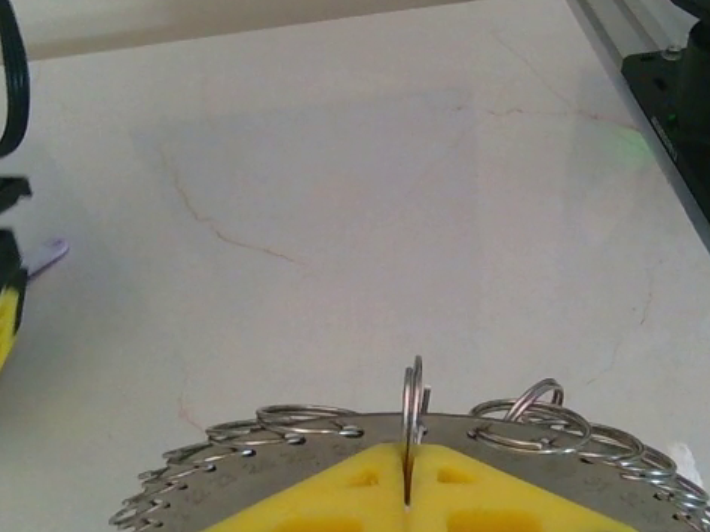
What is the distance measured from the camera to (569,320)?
0.916ft

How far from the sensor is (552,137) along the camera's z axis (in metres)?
0.380

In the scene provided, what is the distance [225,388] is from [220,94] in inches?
11.44

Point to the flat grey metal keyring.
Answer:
(240, 469)

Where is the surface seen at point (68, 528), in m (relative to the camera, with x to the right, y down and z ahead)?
(-0.118, 0.108, 0.253)

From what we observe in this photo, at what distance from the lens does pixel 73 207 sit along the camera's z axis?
1.363 ft

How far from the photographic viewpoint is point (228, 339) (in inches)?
12.16

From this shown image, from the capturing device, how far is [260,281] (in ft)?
1.098

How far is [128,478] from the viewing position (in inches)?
10.40

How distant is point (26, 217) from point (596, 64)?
0.423 m

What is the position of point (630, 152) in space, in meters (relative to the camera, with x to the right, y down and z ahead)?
(0.172, -0.071, 0.356)

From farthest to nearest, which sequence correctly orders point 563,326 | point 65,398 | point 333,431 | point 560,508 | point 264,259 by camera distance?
point 264,259 → point 65,398 → point 563,326 → point 333,431 → point 560,508

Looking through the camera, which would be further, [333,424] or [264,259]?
[264,259]

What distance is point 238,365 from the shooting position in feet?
0.971

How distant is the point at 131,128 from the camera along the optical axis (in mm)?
477

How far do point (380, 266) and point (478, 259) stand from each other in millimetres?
53

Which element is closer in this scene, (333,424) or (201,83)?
(333,424)

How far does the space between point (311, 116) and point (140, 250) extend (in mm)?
161
